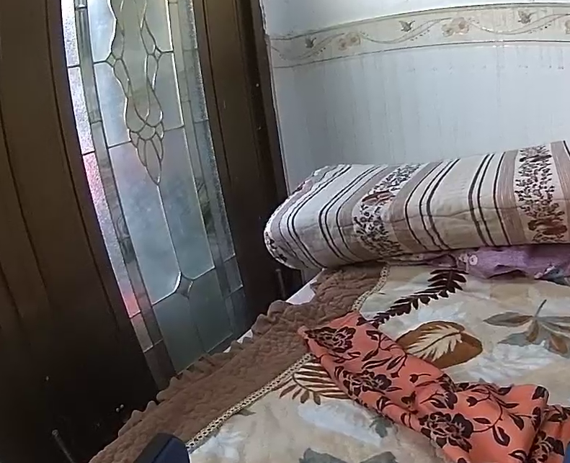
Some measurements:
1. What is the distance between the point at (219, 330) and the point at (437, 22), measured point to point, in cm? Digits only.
97.5
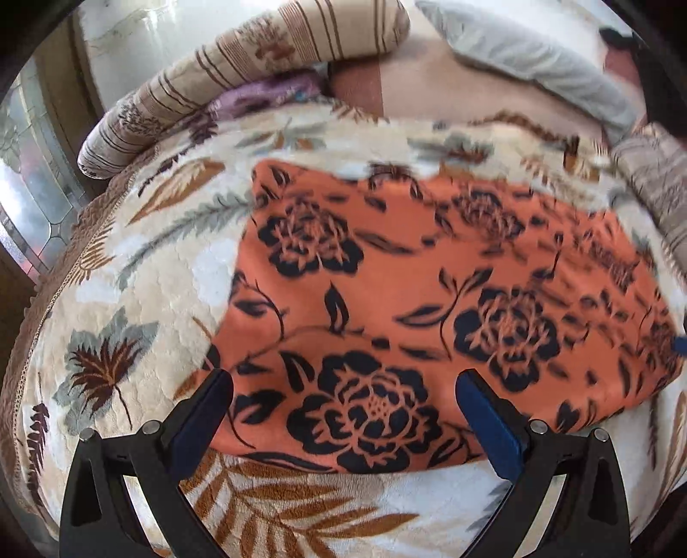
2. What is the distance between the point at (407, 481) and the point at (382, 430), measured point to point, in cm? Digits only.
4.2
